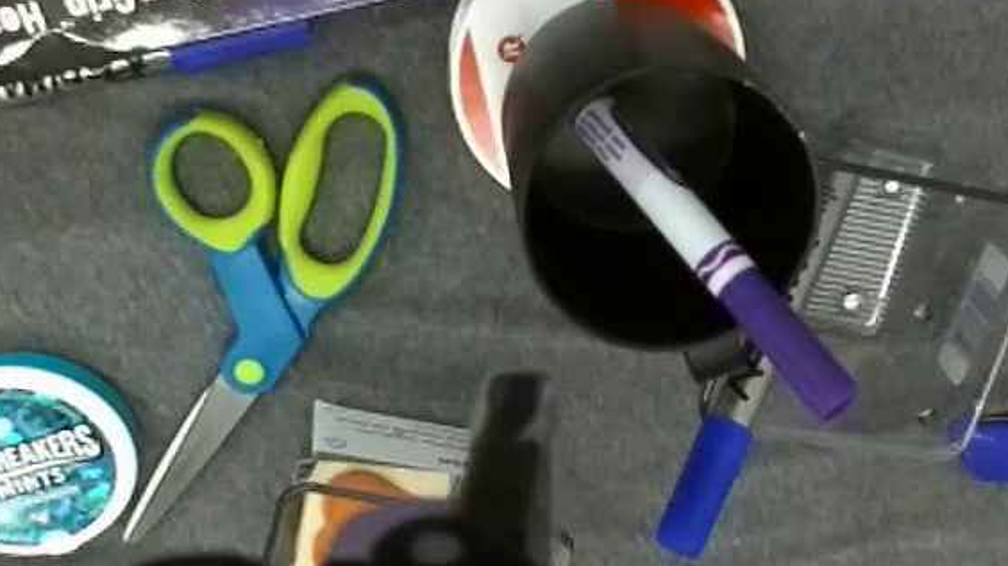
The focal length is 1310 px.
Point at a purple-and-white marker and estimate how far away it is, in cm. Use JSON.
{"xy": [687, 224], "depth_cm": 35.1}
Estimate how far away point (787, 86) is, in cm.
48.1
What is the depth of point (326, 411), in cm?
50.8
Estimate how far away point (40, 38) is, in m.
0.38
